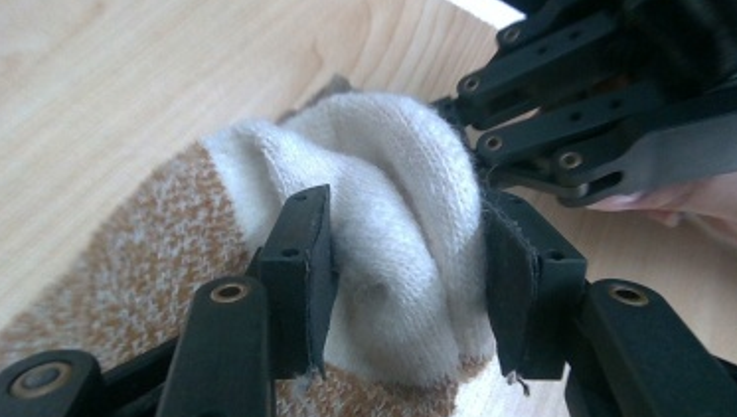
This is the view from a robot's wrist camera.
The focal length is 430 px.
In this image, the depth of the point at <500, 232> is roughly 0.086 meters.
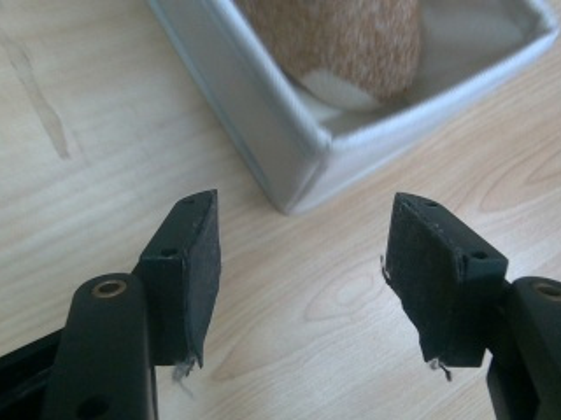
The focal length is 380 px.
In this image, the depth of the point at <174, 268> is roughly 0.073 meters.
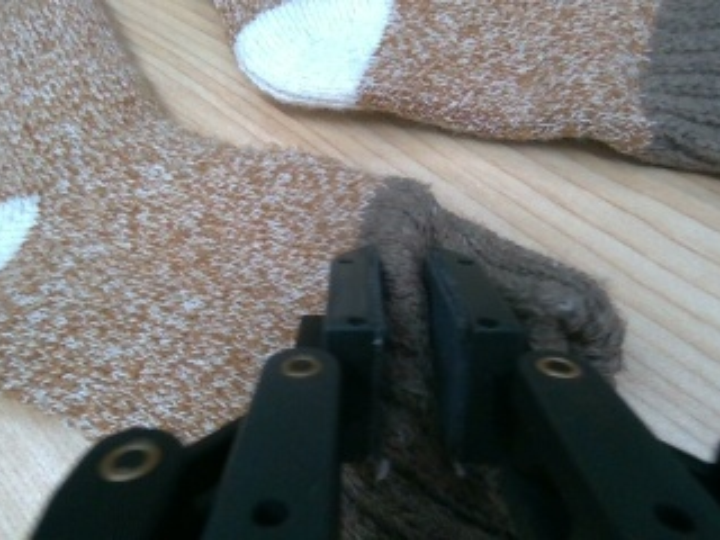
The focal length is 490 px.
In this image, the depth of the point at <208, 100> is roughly 0.163 meters.
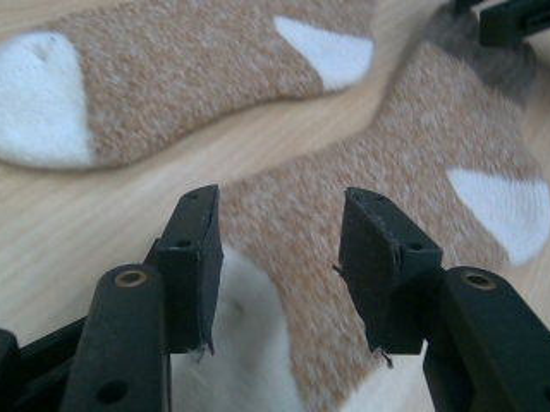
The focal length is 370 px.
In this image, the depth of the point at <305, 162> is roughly 0.175 meters.
